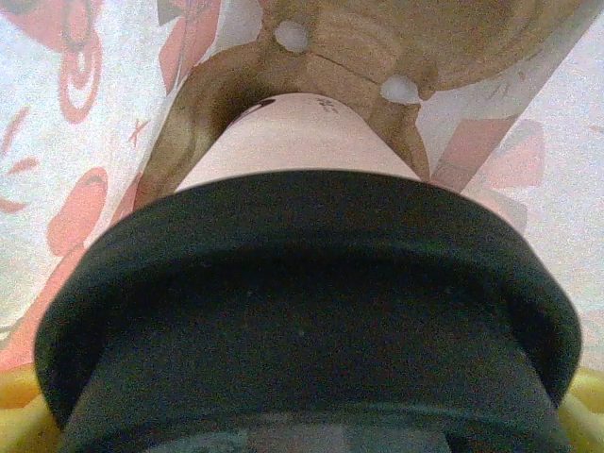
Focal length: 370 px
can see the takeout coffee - Yep
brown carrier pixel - [363, 47]
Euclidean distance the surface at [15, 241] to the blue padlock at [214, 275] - Can't see any blue padlock
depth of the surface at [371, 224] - 5.8 centimeters
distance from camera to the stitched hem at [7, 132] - Not found
